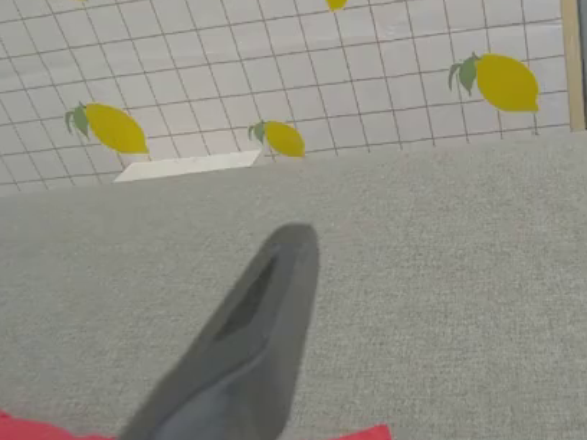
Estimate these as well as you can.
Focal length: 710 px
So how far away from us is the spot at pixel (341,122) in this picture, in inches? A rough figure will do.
~40in.
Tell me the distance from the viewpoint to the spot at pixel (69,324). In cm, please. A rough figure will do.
~38cm.
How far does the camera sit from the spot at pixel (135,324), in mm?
~365mm.
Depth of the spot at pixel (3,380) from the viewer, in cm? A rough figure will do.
~36cm.
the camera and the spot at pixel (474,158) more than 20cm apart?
Yes.
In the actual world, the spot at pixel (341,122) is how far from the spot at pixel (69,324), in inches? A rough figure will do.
~27in.
